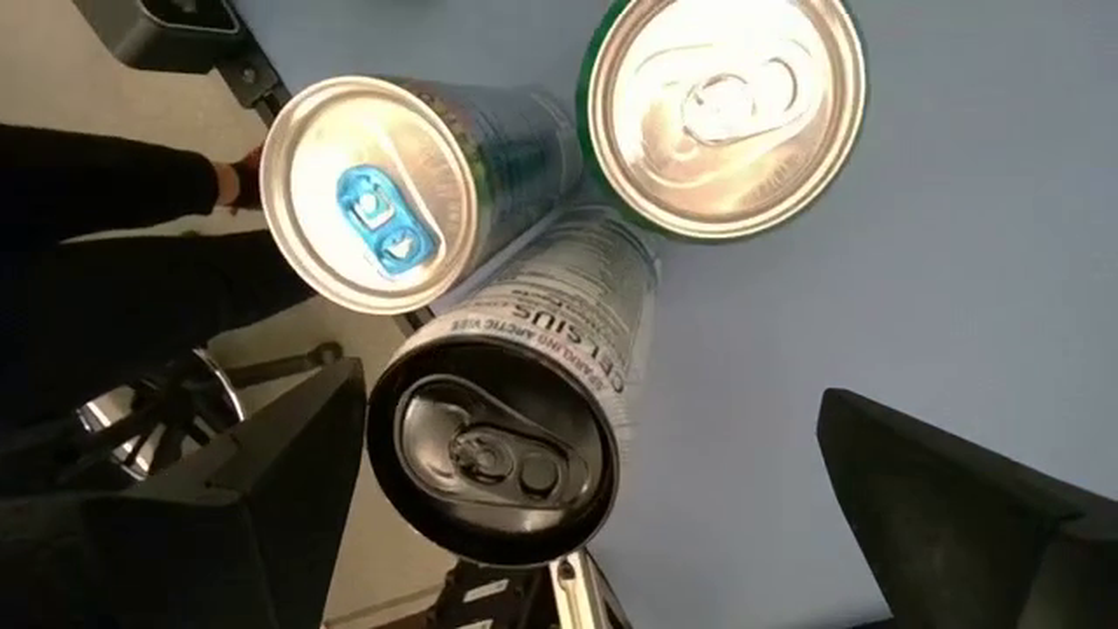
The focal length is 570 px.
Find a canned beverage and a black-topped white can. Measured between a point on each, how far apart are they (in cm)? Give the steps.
Canned beverage: pixel (720, 98), depth ≈ 9.9 cm
Black-topped white can: pixel (507, 387), depth ≈ 9.4 cm
Difference across the image ≈ 6.2 cm
Depth difference = 9.9 − 9.4 = 0.5 cm
Total distance = √(difference across the image² + depth difference²) = √(6.2² + 0.5²) = 6.2 cm
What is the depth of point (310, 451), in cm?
7.9
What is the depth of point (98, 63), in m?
1.188
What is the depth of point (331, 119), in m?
0.103
